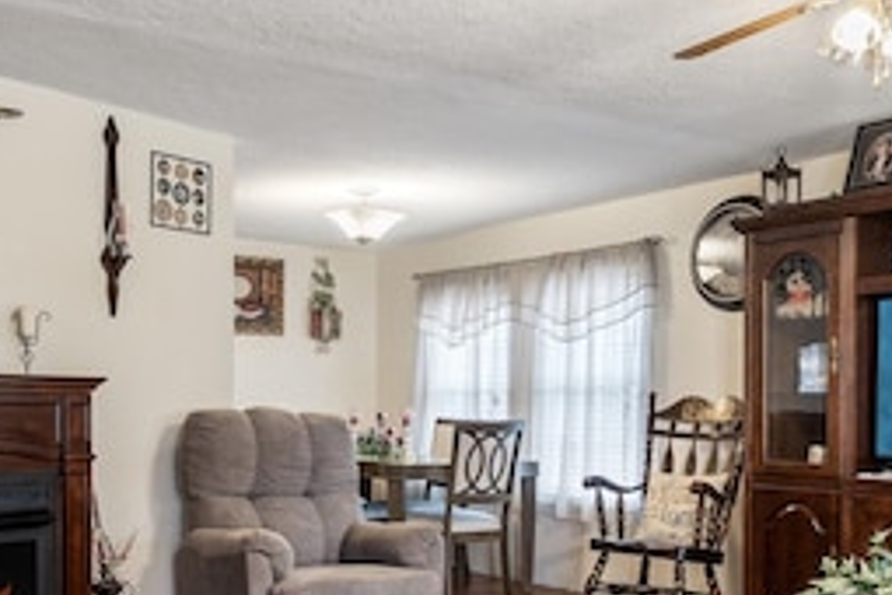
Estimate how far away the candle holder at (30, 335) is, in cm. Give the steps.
Opposite edges: (39, 308), (22, 373)
Actual span ≈ 25.6 cm
Span in the image = √((39 − 22)² + (373 − 308)²) = 67 px
Focal length ≈ 1070 px
Depth = focal length × actual span / span in the image = 1070 × 25.6 / 67 = 408.8 cm
